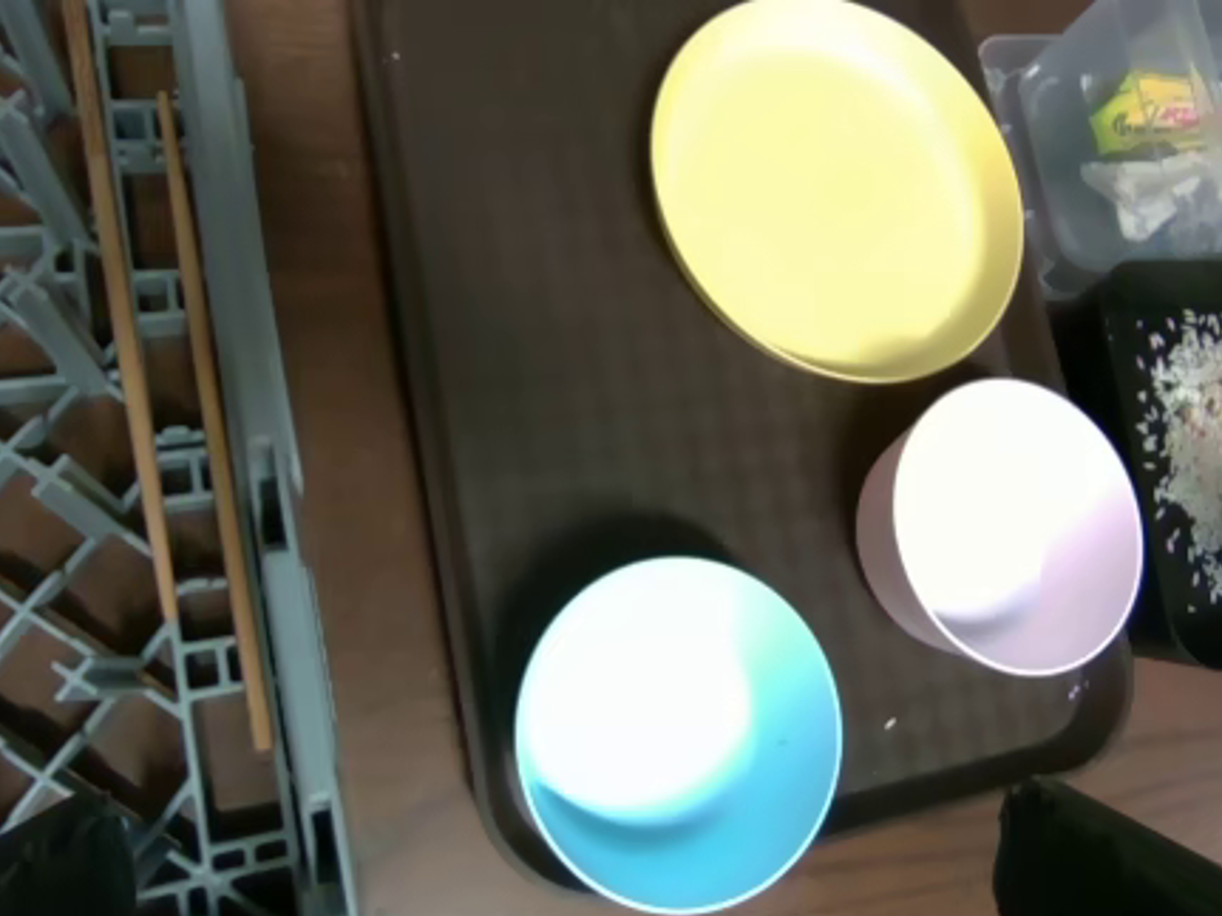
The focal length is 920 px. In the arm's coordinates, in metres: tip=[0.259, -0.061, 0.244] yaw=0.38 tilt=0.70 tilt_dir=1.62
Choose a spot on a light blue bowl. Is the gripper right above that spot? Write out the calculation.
Light blue bowl: pixel (681, 735)
Spot straight below the gripper: (358, 739)
Error right in the image ~ 0.123 m
Error up in the image ~ 0.001 m
Image right, in the arm's axes = (cos(yaw), sin(yaw)) = (cos(0.38), sin(0.38)) = (0.929, 0.371)
Image up, in the arm's axes = (-sin(yaw), cos(yaw)) = (-0.371, 0.929)
Move = error right * image right + error up * image up = 0.123 * (0.929, 0.371) + 0.001 * (-0.371, 0.929) = (0.114, 0.047) m
Goal = tip + move = (0.259, -0.061) + (0.114, 0.047) = (0.373, -0.014) m
Distance to move = sqrt(0.114**2 + 0.047**2) = 0.123 m
Lined up (within 0.02 m)? 0.123 >= 0.02, so no
